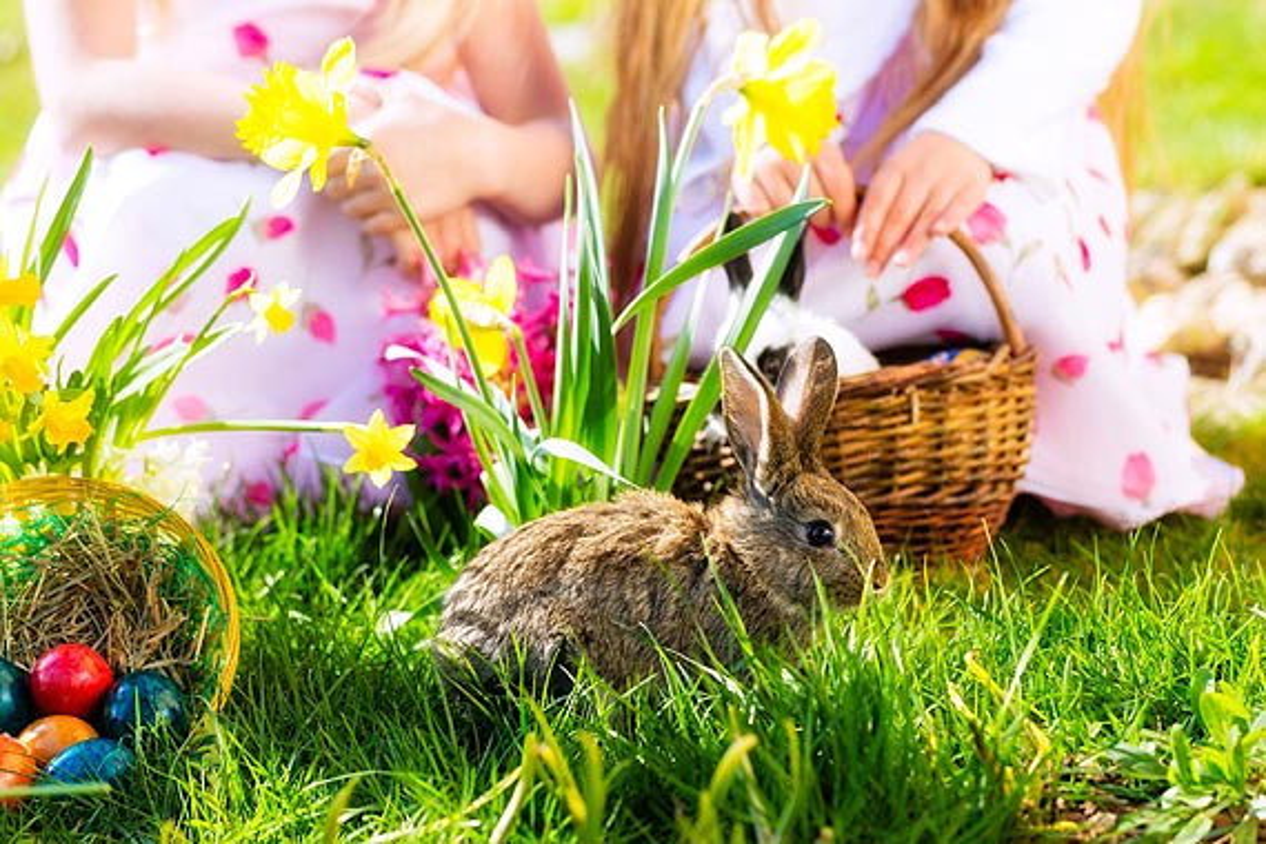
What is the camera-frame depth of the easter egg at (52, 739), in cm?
196.0
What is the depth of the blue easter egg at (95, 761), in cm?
189.6
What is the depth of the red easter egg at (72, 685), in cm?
202.9
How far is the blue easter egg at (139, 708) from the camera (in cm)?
199.8
